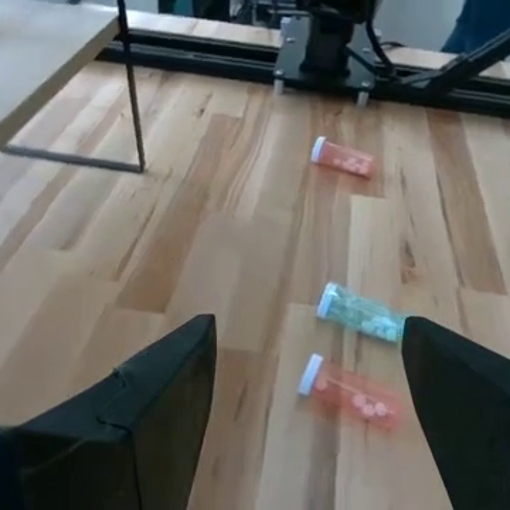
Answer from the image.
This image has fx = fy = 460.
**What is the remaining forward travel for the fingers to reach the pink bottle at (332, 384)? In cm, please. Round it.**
16 centimeters

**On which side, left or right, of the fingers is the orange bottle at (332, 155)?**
Right

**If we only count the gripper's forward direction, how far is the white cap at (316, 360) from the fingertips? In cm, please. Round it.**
16 centimeters

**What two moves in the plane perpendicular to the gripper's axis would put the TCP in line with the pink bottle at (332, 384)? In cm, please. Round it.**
Right by 3 centimeters, then down by 13 centimeters

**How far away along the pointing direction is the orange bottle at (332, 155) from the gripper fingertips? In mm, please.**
374 millimeters

